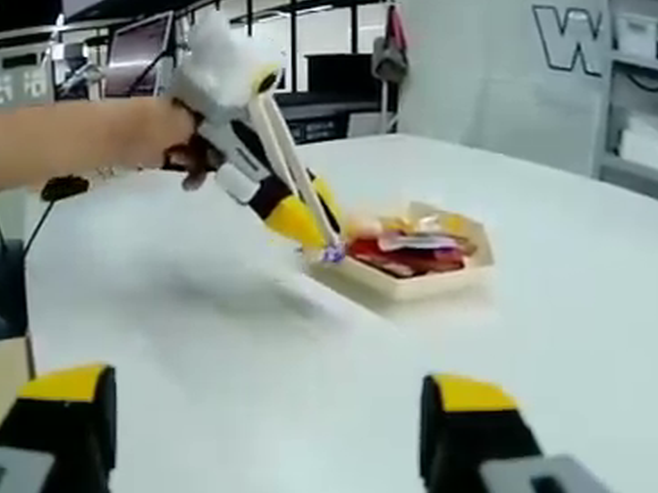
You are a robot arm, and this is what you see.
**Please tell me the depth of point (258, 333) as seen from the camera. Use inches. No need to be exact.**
12 in

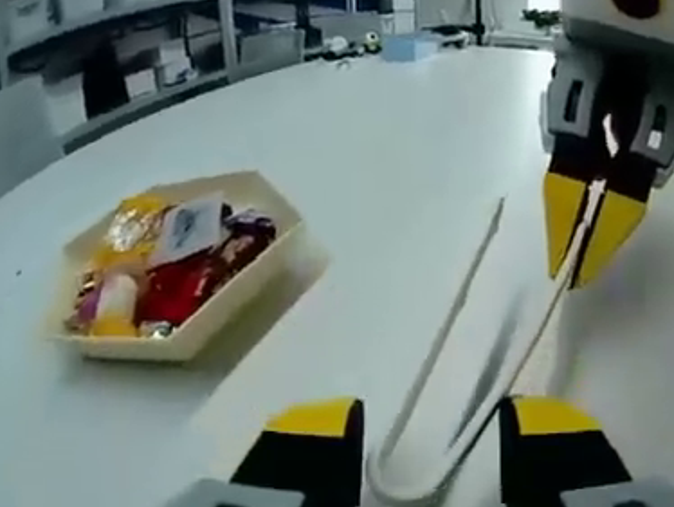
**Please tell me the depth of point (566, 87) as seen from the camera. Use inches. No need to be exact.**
6 in

